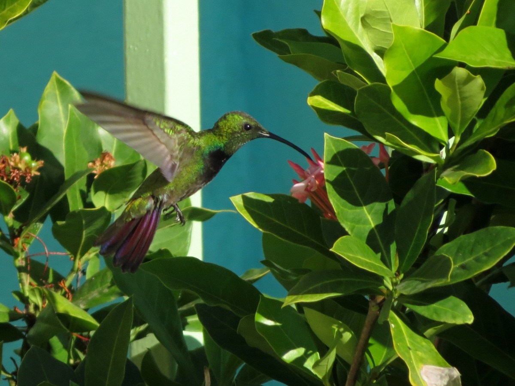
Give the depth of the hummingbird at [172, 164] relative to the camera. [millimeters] 525 millimeters.
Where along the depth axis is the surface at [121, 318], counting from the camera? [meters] 0.432 meters.
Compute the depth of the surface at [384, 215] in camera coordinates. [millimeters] 384 millimeters.
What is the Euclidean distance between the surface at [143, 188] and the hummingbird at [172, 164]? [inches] 1.0 inches.
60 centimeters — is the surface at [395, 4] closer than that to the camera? Yes.
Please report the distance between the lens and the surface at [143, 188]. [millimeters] 540 millimeters.
